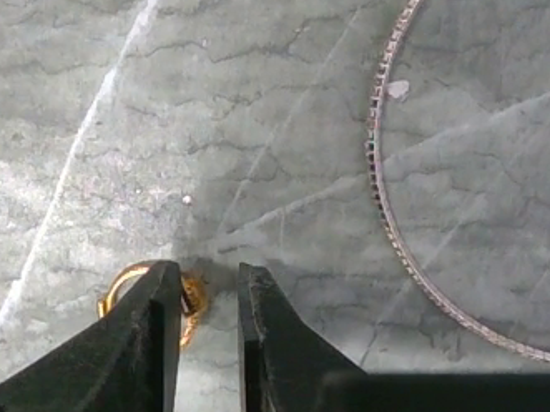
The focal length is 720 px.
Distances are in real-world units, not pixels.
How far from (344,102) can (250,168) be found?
0.023m

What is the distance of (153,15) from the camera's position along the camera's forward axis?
137 mm

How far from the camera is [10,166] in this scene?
150mm

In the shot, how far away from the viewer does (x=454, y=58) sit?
13.7 centimetres

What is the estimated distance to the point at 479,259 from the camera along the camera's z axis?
15.2cm

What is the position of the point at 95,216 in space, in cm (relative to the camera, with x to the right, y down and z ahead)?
(-3.9, 0.2, 15.3)

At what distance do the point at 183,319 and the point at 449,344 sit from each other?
58mm

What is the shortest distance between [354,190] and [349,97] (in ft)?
0.063

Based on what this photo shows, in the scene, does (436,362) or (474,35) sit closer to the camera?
(474,35)

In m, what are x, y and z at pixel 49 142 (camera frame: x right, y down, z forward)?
(-0.047, -0.013, 0.148)

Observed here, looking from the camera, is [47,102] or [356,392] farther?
[47,102]

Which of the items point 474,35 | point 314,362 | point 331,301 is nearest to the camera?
point 314,362

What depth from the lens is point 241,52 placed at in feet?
0.455

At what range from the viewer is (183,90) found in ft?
0.466

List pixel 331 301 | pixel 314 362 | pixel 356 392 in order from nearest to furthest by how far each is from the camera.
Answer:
pixel 356 392
pixel 314 362
pixel 331 301

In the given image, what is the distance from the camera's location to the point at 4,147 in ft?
0.487

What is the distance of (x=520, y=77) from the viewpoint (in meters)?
0.137

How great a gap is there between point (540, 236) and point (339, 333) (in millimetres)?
47

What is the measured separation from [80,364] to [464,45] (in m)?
0.090

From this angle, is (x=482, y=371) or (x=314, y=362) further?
(x=482, y=371)

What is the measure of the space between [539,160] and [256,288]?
6.2 cm

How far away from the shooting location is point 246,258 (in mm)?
155

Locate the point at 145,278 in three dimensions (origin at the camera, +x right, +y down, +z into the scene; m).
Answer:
(-0.025, 0.014, 0.135)
